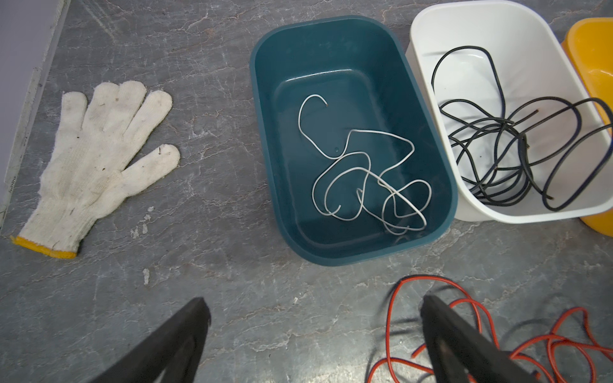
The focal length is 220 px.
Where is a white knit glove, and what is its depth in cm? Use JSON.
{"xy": [101, 136], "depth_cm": 26.6}
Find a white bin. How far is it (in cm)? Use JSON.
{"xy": [499, 26], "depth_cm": 27.0}
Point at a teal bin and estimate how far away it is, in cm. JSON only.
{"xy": [339, 57], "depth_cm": 28.1}
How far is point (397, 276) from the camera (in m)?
0.233
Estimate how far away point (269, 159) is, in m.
0.195
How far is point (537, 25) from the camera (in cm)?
25.1
